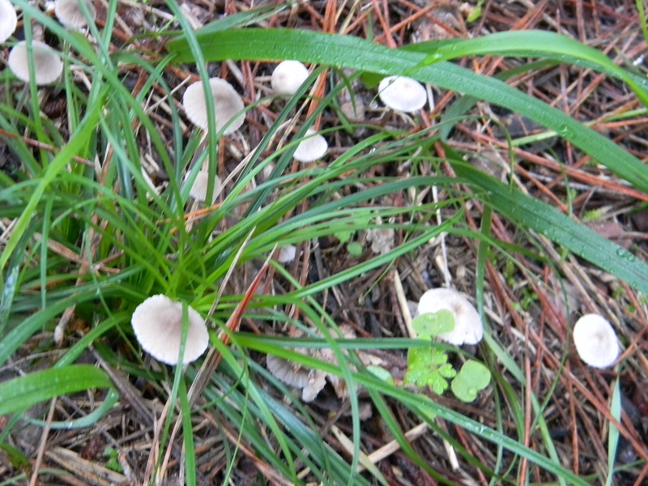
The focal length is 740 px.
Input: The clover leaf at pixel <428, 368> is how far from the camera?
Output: about 234 mm
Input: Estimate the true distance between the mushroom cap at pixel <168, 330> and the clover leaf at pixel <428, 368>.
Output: about 82 mm
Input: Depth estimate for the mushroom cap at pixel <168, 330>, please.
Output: about 214 mm
